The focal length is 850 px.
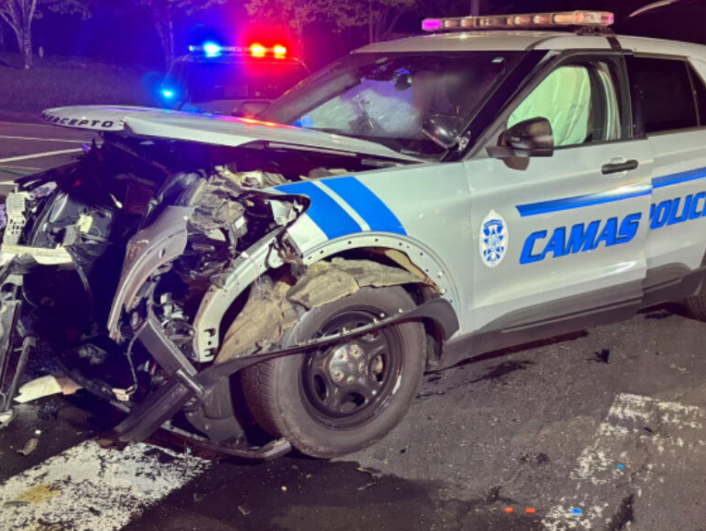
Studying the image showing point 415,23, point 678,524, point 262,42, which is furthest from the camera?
point 415,23

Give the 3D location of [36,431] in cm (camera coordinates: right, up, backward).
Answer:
(-155, -81, -423)

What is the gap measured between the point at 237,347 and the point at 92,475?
1014 millimetres

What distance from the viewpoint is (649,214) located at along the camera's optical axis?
4.86m

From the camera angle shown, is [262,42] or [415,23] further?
[415,23]

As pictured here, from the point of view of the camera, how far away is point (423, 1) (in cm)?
2762

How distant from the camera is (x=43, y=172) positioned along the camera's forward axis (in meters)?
4.71

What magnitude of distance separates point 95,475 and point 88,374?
0.47 m

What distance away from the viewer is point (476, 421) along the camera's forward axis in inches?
173

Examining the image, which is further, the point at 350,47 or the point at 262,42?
the point at 350,47

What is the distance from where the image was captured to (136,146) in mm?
4198

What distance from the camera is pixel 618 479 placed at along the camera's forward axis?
3.80 meters

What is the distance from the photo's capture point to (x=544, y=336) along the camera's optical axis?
453cm

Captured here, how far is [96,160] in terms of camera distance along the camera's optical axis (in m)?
4.60

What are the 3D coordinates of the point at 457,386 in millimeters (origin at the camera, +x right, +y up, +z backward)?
(603, -695, -4860)

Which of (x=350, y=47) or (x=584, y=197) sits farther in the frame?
(x=350, y=47)

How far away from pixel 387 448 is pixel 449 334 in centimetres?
63

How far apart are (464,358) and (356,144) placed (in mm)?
1194

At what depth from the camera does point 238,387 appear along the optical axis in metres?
3.75

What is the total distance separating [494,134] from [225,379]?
1.78 meters

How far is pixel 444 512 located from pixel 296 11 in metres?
23.2

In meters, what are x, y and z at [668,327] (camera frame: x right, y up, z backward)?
(2.25, -0.44, -5.97)

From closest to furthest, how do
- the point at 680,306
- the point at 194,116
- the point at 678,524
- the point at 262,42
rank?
1. the point at 678,524
2. the point at 194,116
3. the point at 680,306
4. the point at 262,42
